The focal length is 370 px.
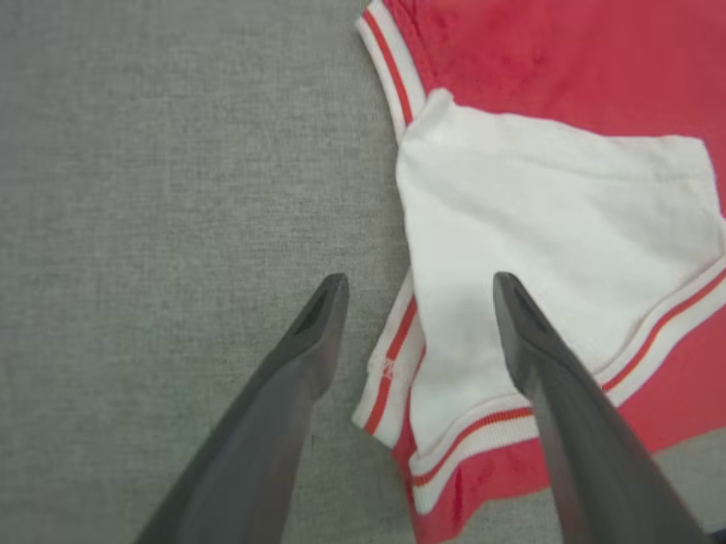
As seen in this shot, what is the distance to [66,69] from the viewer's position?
5.45 inches

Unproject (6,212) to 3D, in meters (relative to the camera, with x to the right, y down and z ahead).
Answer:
(-0.117, -0.020, 0.130)

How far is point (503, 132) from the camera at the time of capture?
13.5 cm

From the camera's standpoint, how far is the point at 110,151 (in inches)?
5.26

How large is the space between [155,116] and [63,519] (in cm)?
13.4

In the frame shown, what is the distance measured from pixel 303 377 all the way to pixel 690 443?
0.158 metres

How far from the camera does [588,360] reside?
127mm

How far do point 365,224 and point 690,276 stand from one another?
128 millimetres

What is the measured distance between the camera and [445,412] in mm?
120

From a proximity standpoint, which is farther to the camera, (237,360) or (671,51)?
(671,51)

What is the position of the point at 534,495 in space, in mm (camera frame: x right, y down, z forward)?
(61, 80, 125)

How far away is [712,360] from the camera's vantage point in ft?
0.432

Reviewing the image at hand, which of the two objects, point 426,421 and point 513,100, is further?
point 513,100

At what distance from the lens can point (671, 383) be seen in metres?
0.130

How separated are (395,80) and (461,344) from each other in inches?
3.96

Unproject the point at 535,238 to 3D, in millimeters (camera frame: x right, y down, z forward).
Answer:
(63, -12, 129)

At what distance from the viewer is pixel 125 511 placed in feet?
0.400

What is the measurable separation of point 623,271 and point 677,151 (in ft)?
0.173

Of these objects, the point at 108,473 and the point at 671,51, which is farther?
the point at 671,51

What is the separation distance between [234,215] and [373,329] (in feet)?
0.202

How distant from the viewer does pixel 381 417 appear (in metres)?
0.124
